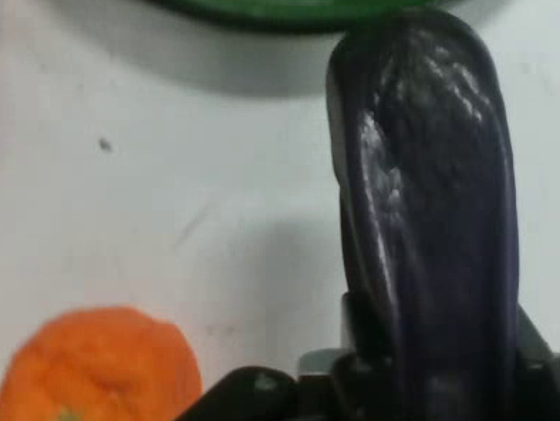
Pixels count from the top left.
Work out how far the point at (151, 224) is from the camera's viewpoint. From the viewpoint of this photo, the point at (151, 224) is 29.3 cm away.
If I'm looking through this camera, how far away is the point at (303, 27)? The range from the camera to the point at (303, 27) is 27.3 cm.
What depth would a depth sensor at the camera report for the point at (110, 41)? In camera coordinates, the point at (110, 41) has a depth of 30.1 cm.
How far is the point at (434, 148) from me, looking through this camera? The point at (434, 148) has a depth from the camera of 15.8 cm.
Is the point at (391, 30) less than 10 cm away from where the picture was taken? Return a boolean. False
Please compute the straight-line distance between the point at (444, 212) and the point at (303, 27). The point at (303, 27) lies at a distance from the point at (444, 212) of about 13.3 cm.
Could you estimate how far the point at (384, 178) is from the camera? From the lens, the point at (384, 178) is about 15.7 cm away.
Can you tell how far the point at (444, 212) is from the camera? Seen from the camera, the point at (444, 212) lies at a depth of 15.6 cm.
